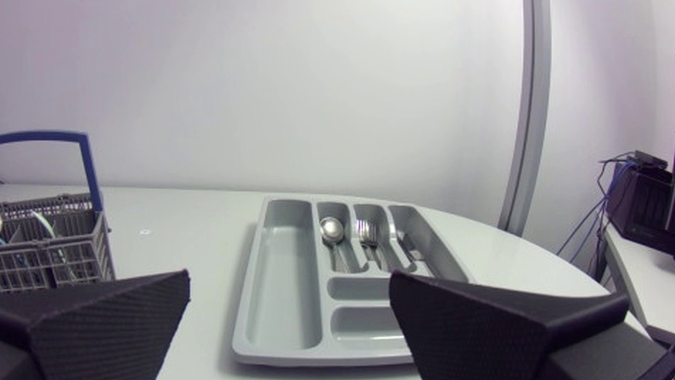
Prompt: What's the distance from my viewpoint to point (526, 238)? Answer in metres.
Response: It's about 0.968 m away.

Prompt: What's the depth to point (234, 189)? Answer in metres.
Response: Maybe 0.791 m.

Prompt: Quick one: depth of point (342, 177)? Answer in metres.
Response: 0.833 m.

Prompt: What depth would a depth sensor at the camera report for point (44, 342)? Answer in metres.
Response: Its depth is about 0.031 m.

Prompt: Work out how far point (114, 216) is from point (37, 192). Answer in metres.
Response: I get 0.377 m.

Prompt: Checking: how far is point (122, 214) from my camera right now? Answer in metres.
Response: It's 0.555 m away.

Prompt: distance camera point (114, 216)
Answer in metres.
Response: The depth is 0.538 m.

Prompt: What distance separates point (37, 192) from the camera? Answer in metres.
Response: Roughly 0.602 m.

